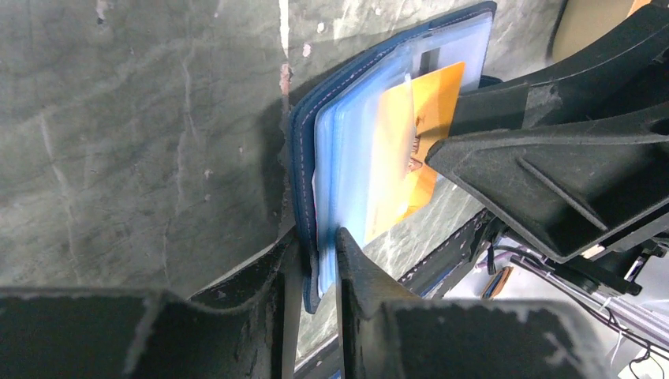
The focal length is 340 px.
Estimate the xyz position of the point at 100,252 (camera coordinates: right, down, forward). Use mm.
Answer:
(-67, 17, 97)

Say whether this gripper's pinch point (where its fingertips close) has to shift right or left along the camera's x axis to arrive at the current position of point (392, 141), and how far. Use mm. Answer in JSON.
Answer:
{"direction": "right", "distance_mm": 31}

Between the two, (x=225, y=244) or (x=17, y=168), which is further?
(x=225, y=244)

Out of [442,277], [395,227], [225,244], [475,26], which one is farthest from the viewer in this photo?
[442,277]

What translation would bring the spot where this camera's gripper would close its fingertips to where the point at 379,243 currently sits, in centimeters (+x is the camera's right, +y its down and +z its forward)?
(3.7, 1.7, 8.0)

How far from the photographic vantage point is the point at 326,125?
107mm

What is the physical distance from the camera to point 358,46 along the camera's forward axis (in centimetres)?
13.0

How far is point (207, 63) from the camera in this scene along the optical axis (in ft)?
0.305

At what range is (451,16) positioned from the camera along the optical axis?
0.161 metres

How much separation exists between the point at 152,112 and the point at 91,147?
1.7 cm

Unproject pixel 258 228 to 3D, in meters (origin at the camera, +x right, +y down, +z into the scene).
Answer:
(-0.031, 0.015, 0.138)

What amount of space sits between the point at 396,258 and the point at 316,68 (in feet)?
0.591

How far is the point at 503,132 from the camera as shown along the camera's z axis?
0.137m

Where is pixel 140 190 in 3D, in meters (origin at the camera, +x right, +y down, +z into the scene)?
(-0.055, 0.000, 0.097)

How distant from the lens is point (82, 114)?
3.09 inches

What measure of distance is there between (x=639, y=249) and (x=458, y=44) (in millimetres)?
351

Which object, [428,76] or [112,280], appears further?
[428,76]

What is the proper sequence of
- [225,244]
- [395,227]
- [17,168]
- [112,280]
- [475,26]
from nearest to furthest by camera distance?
[17,168]
[112,280]
[225,244]
[475,26]
[395,227]

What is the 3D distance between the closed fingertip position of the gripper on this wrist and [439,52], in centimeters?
9.7

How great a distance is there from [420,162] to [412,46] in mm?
55

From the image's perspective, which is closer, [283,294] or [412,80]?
[283,294]

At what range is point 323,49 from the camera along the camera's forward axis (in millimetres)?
119

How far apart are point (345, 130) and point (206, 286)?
81 millimetres

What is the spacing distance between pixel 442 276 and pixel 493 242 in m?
0.096

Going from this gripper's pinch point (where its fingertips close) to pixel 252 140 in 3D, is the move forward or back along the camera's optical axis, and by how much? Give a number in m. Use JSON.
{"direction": "back", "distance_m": 0.033}

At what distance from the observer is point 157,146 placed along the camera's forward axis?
94mm

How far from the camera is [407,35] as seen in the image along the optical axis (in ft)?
0.471
